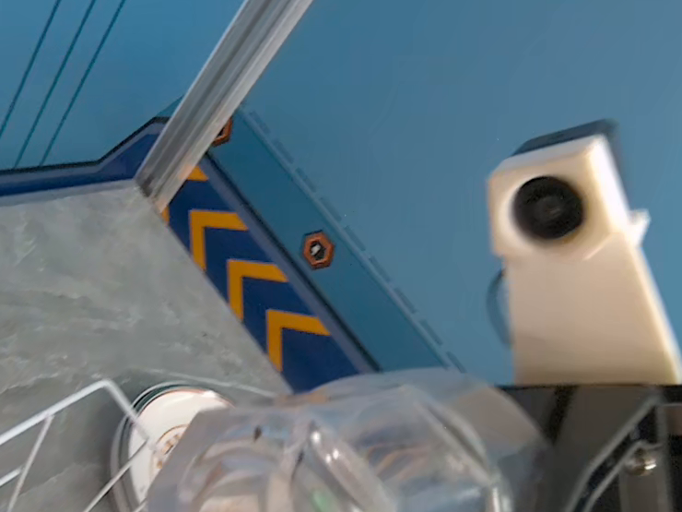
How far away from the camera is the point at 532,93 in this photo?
661mm

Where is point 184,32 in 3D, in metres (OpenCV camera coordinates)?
(-0.170, -0.218, 0.666)

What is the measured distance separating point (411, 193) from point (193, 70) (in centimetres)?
28.7

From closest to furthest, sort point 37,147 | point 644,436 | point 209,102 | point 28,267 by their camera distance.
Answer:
point 644,436, point 28,267, point 37,147, point 209,102

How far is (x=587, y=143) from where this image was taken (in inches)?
8.43

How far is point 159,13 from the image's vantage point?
61.1 cm

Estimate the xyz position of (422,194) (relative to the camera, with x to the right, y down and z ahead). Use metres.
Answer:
(0.081, -0.059, 0.713)

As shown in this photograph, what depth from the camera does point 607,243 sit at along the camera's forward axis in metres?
0.220

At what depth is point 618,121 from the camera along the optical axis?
0.639 meters

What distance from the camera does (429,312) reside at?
728 mm

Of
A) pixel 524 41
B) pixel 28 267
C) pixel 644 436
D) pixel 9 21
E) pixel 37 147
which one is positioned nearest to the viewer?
pixel 644 436

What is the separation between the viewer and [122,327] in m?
0.592

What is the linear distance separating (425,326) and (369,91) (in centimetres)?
25.1

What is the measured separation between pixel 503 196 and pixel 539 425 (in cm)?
7.1

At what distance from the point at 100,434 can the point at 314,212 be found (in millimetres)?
369

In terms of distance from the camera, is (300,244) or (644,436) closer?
(644,436)

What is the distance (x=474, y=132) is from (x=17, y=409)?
1.662 feet

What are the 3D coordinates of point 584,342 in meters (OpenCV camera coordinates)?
(0.082, 0.030, 0.232)

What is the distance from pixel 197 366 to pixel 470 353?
0.303 meters

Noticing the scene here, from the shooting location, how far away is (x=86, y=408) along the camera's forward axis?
1.640ft

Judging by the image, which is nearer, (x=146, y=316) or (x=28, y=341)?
(x=28, y=341)

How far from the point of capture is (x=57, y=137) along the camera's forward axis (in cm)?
62.7

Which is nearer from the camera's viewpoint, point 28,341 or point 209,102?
point 28,341
